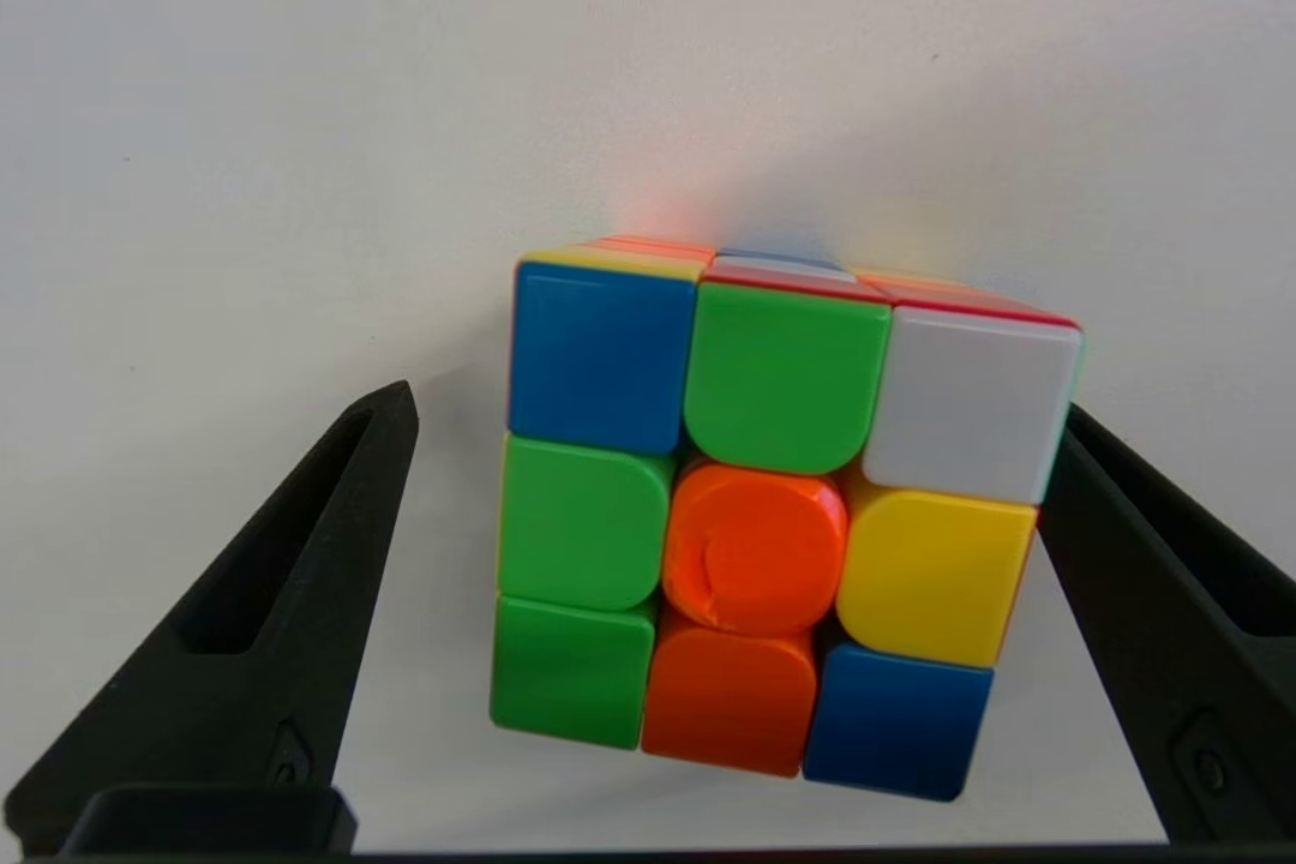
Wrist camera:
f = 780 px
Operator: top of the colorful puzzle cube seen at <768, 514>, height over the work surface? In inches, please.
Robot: 2.3
